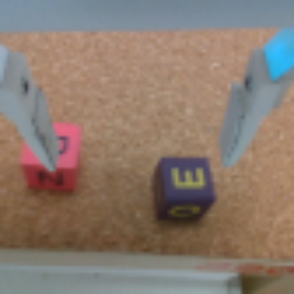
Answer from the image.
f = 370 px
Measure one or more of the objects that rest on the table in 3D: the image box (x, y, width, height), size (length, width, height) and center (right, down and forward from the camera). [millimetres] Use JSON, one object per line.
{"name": "purple letter cube", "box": [154, 158, 63, 62], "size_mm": [37, 34, 35], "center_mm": [24, 31, 260]}

